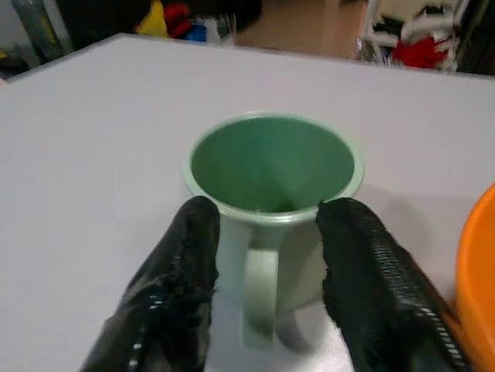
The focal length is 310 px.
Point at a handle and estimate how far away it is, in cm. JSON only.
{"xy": [261, 261], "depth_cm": 12.2}
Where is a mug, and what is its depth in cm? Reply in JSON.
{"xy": [267, 167], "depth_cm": 20.2}
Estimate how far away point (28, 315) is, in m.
0.165
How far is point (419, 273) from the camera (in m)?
0.063
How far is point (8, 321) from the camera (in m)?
0.163
